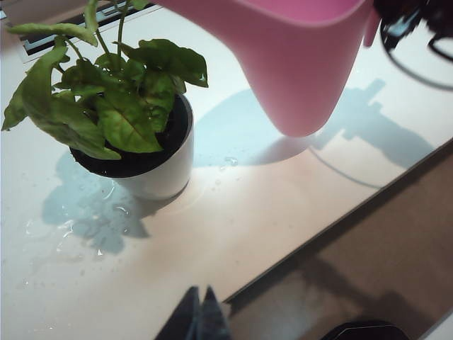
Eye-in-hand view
| fingertips → the watering can at (294,47) | 247 mm |
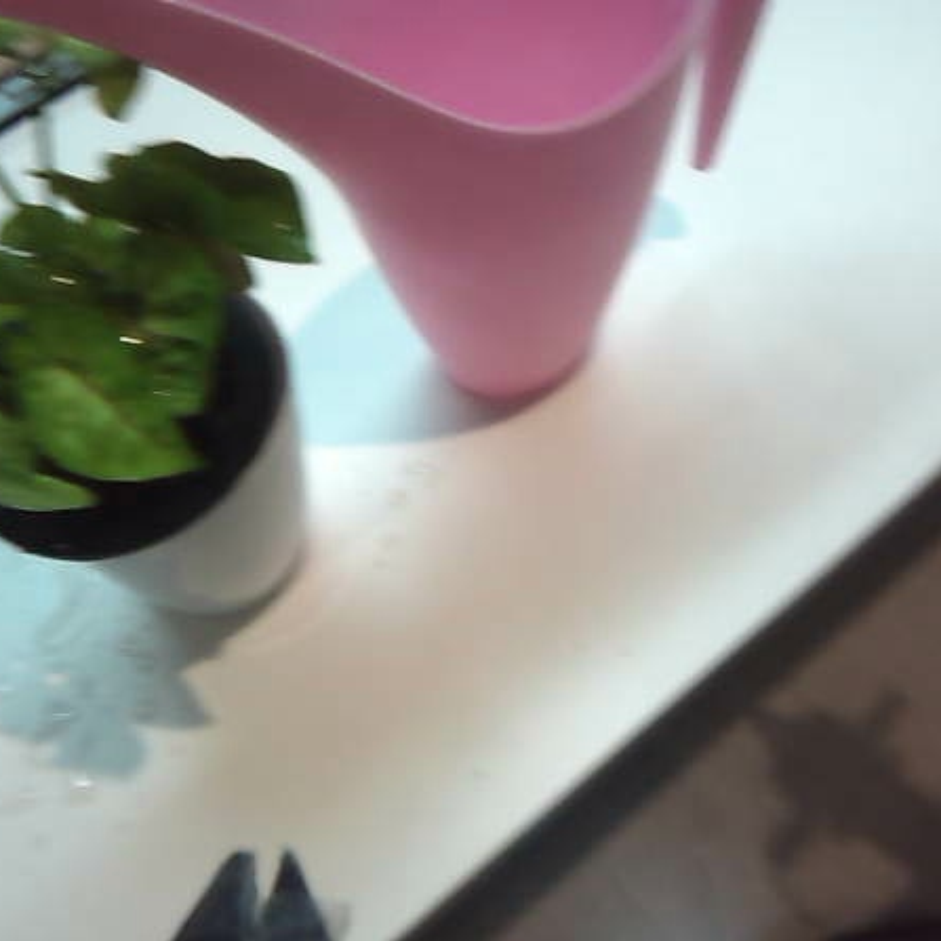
| fingertips → the watering can at (491,135) | 257 mm |
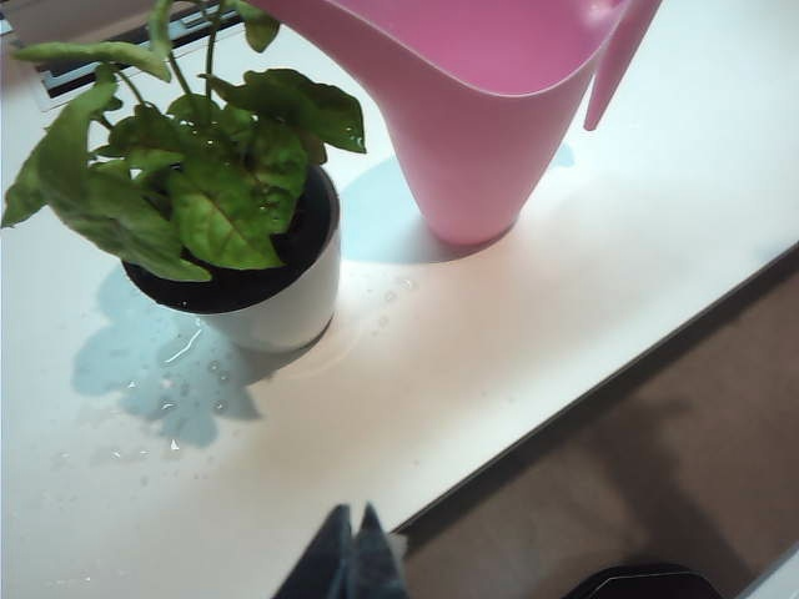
| fingertips → the watering can at (503,121) | 274 mm |
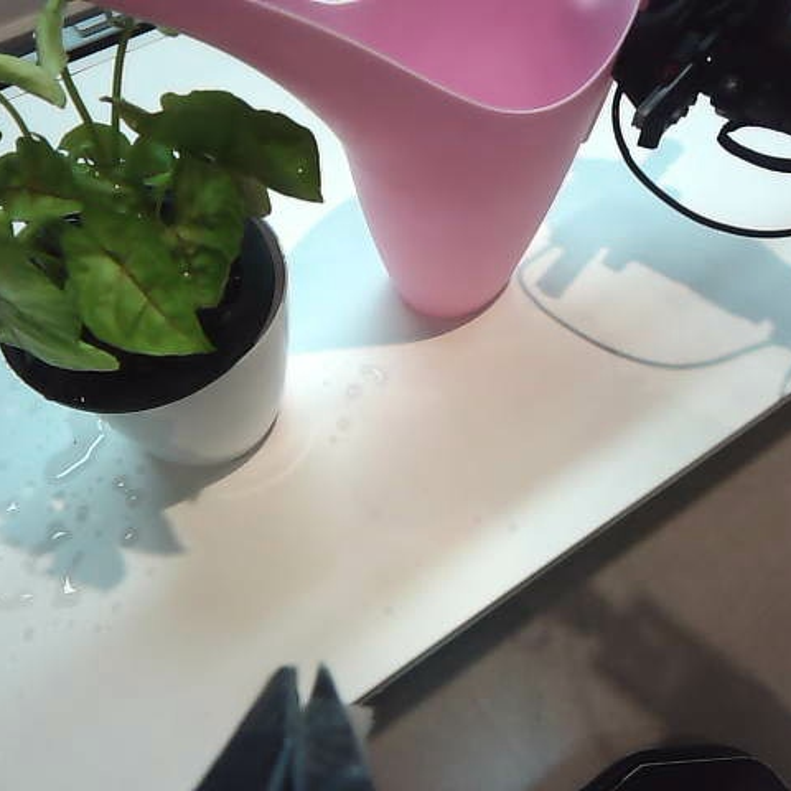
| fingertips → the watering can at (458,106) | 267 mm |
